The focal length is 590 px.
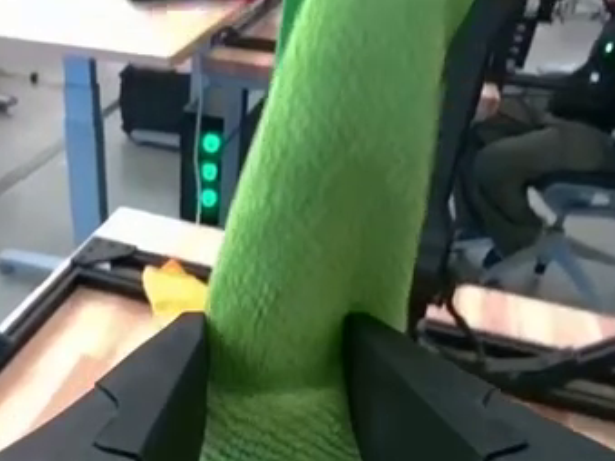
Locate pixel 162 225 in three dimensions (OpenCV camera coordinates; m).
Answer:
(-0.205, -0.007, 0.807)

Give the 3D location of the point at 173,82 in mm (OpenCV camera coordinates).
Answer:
(-682, -747, 2914)

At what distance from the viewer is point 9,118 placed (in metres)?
3.258

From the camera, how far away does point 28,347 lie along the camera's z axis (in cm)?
58.3

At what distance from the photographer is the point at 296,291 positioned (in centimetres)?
9.8

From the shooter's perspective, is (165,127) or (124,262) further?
(165,127)

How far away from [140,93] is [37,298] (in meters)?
2.568

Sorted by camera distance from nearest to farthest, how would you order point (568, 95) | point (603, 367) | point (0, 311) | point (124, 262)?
point (603, 367)
point (124, 262)
point (568, 95)
point (0, 311)

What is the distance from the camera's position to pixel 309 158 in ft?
0.310

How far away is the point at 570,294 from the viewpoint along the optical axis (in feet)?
6.976

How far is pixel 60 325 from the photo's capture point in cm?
61.7

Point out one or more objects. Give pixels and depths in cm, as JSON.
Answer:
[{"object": "hanging towel", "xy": [300, 198], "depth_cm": 9.5}]

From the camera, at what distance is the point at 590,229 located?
262.5cm

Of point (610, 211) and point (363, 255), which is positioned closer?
point (363, 255)

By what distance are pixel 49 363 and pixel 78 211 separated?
126.0 cm

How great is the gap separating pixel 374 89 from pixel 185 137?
2111 millimetres

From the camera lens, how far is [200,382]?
8.9cm

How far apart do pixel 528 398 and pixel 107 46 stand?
1127mm
